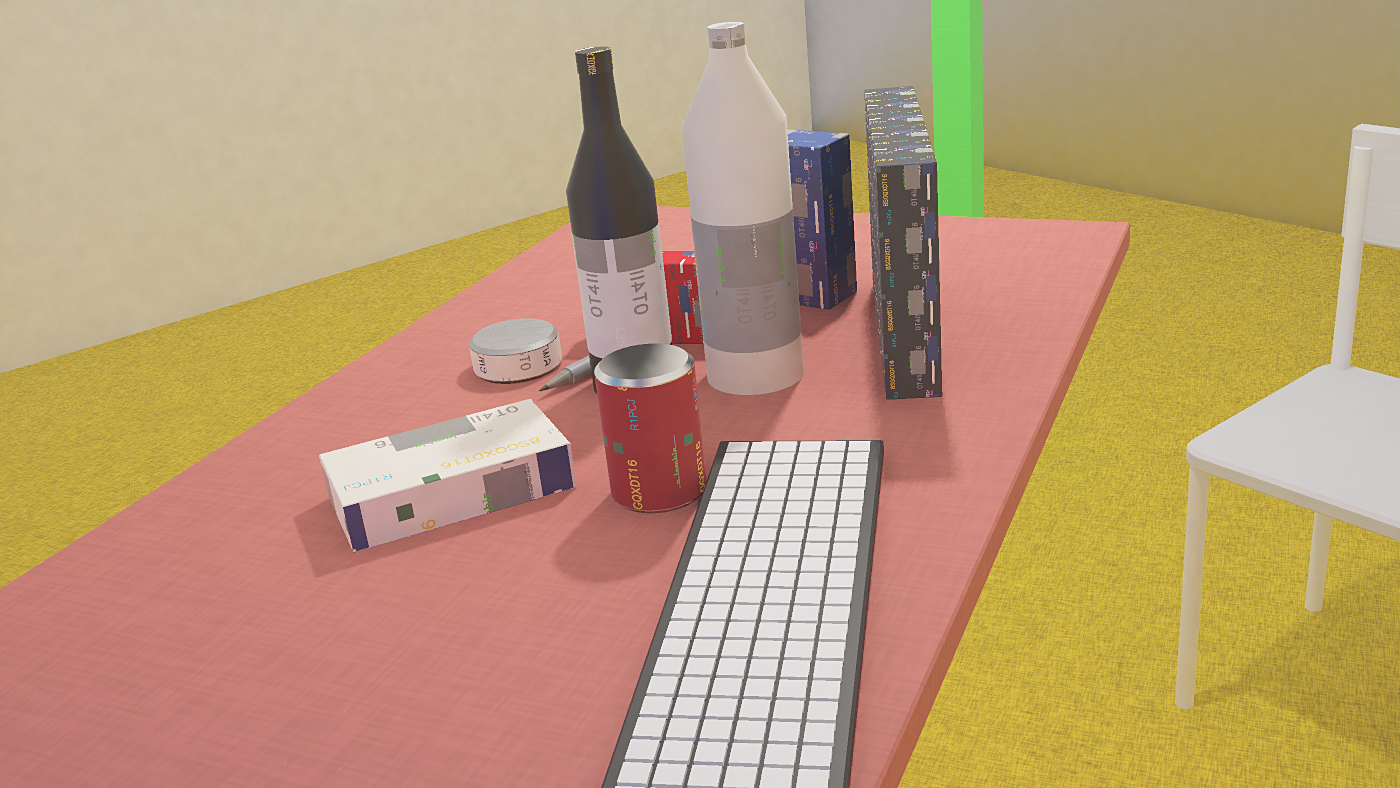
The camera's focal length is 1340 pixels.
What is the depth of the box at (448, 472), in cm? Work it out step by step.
True size ≈ 18.2 cm
Edges: (332, 504), (568, 441)
Size in pixels = √((568 - 332)² + (504 - 441)²) = 244 px
Depth = focal length · true size / size in pixels = 1340 · 18.2 / 244 = 100.0 cm
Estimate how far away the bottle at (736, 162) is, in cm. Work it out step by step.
True size ≈ 31.5 cm
Edges: (727, 22), (753, 394)
Size in pixels = √((753 - 727)² + (394 - 22)²) = 373 px
Depth = focal length · true size / size in pixels = 1340 · 31.5 / 373 = 113.2 cm
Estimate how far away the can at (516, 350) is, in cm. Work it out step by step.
True size ≈ 8.3 cm
Edges: (471, 358), (559, 344)
Size in pixels = √((559 - 471)² + (358 - 344)²) = 89 px
Depth = focal length · true size / size in pixels = 1340 · 8.3 / 89 = 125.0 cm
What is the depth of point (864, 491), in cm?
97.4
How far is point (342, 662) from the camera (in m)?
0.865
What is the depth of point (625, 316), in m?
1.161
